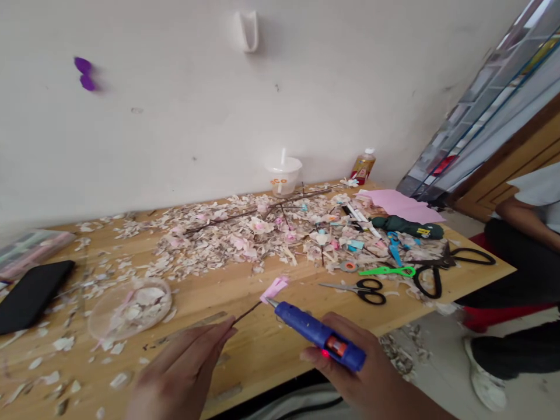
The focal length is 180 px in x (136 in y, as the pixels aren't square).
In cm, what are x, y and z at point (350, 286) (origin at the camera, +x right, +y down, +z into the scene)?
(15.2, 21.5, 38.8)

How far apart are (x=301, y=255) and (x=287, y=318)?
253 mm

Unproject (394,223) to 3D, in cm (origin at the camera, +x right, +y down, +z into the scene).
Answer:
(31.7, 4.9, 49.3)

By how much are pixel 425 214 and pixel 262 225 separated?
51.3 cm

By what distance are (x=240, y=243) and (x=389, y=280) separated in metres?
0.35

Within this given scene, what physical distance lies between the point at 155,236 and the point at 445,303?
0.72 metres

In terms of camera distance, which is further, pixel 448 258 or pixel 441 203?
pixel 441 203

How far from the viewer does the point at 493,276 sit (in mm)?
405

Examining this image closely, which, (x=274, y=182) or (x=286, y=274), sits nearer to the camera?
(x=286, y=274)

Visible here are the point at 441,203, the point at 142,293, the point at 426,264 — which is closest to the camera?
the point at 142,293

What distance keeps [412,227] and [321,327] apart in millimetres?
440

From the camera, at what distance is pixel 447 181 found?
149.4 centimetres

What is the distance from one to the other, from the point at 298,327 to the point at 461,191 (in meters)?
2.04

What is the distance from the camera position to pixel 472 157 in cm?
129.0

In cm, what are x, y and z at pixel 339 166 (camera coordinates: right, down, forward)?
(23.0, -22.3, 69.7)

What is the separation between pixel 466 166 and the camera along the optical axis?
1.36m

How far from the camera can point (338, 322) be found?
213 mm

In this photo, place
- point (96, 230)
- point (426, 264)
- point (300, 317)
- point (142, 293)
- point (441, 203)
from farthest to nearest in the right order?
point (441, 203) > point (96, 230) > point (426, 264) > point (142, 293) > point (300, 317)

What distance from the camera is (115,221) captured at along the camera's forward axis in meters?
0.57

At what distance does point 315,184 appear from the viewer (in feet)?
2.38

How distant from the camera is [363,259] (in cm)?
43.6

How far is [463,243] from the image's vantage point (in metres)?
0.48
